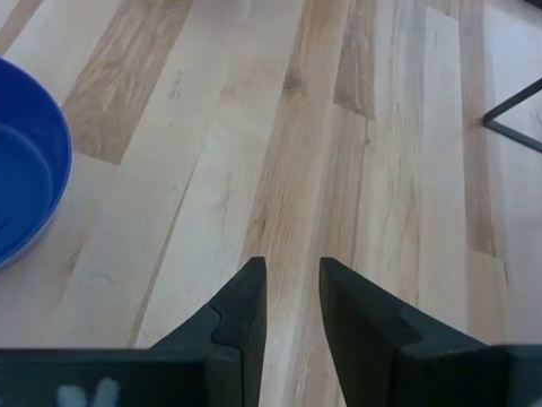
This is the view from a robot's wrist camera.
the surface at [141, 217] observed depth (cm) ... 21.0
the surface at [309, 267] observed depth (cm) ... 23.6
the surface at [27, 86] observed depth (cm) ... 17.7
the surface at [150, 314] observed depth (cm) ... 19.3
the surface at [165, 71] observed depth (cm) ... 25.3
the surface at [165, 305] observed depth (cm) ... 19.7
